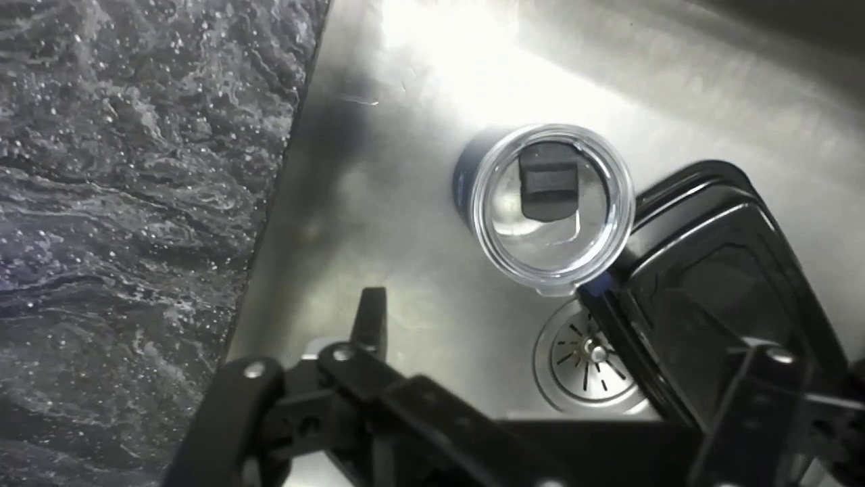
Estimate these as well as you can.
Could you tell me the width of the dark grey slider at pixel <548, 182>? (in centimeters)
Around 3.2 cm across.
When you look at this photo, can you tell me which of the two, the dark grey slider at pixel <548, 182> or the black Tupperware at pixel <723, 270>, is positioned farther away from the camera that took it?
The black Tupperware, by depth.
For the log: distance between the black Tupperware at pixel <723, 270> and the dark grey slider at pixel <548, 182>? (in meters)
roughly 0.166 m
